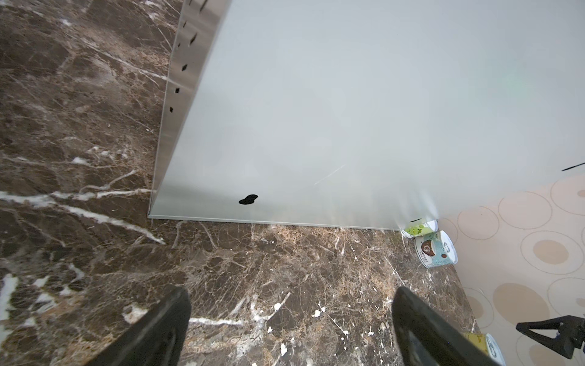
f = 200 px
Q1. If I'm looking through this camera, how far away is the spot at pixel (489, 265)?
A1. 629 mm

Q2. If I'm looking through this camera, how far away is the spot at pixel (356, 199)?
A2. 249 mm

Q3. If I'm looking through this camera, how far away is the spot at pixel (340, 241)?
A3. 357 mm

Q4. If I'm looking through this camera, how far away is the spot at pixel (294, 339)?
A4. 237 mm

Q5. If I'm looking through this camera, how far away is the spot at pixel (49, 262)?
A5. 150 mm

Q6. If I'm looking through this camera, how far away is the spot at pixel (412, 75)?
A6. 98 mm

